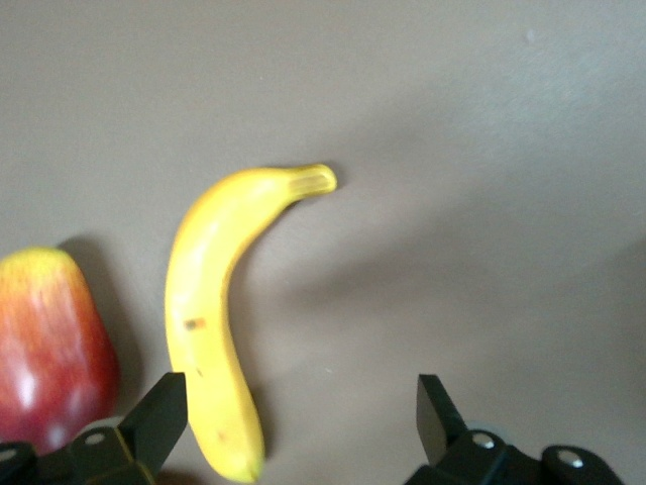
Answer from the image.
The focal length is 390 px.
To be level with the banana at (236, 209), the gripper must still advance 5.0 cm.
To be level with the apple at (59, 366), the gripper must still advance 3.8 cm.
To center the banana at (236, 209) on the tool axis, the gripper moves 3.7 cm to the left and 7.8 cm up.
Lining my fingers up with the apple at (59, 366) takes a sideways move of 13.0 cm to the left.
